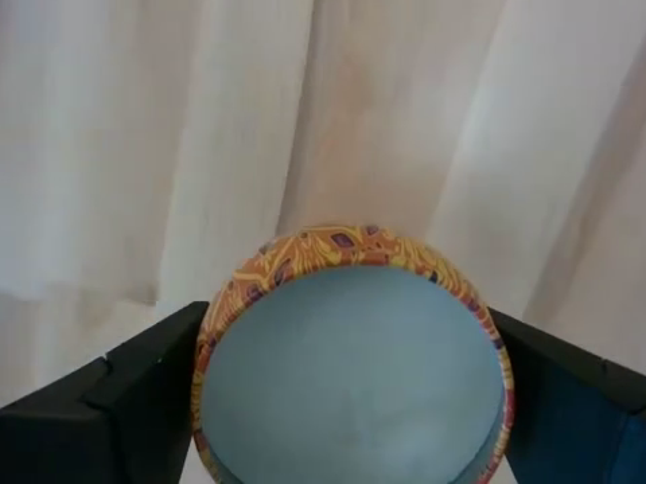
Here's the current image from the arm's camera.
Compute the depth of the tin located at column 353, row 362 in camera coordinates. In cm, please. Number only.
8.5
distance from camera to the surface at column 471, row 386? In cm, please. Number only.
8.5
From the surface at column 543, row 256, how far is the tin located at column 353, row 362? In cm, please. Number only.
10.8
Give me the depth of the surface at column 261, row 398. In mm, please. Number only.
84
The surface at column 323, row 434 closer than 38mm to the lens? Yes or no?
no
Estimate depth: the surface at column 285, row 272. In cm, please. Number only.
7.4
